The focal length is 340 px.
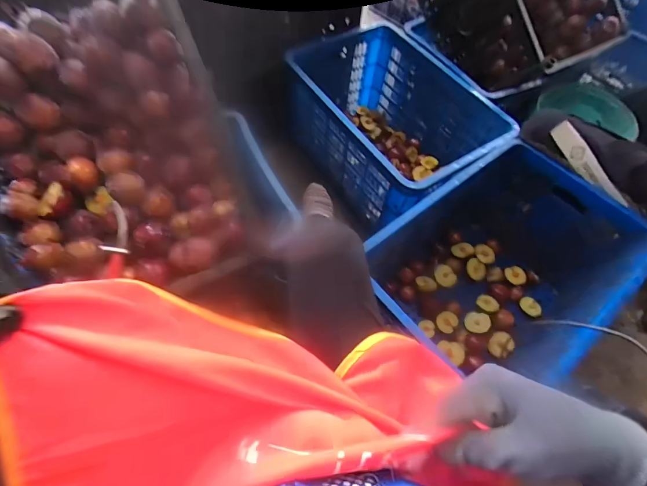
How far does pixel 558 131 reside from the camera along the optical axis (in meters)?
0.71

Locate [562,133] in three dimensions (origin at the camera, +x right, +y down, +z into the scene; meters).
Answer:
(0.506, -0.232, 0.710)

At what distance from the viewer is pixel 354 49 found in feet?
3.37

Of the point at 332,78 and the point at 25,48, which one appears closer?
the point at 25,48

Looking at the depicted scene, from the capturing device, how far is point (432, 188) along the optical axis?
2.343 feet

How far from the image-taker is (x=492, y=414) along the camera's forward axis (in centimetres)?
23.9

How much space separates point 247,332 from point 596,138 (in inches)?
32.88

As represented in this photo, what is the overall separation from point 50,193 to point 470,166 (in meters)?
0.78

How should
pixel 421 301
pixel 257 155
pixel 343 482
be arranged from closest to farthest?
pixel 343 482, pixel 257 155, pixel 421 301

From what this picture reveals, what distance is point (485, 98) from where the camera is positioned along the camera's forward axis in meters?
0.86

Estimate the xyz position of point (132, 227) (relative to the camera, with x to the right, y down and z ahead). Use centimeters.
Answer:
(-30.0, -2.4, 52.8)

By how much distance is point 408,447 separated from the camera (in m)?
0.24

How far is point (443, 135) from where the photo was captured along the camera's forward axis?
1017mm

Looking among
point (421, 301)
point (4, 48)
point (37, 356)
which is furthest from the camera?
point (421, 301)

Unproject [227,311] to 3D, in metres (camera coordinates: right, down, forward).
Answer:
(-0.141, 0.101, 0.493)

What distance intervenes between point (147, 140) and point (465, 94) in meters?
0.80

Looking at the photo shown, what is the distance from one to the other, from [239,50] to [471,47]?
626 mm

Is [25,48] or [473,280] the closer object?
[25,48]

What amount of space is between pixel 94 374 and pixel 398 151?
3.178ft

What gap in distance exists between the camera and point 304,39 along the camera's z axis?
948mm

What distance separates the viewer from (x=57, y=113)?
528mm

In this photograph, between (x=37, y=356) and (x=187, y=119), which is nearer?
(x=37, y=356)

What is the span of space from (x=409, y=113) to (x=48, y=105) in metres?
0.94
